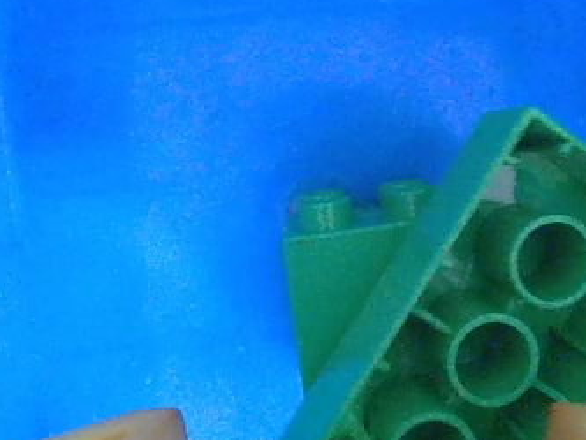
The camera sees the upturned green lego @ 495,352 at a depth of 0.10 metres.
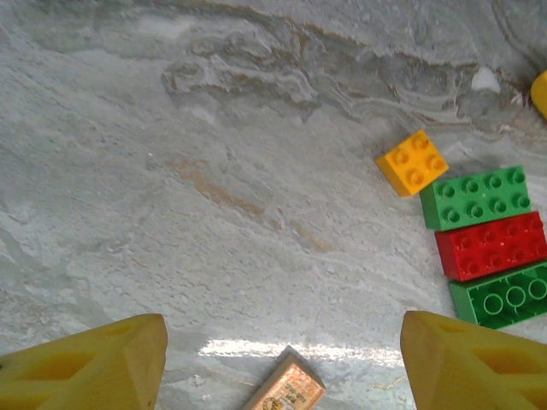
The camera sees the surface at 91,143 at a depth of 0.22 metres.
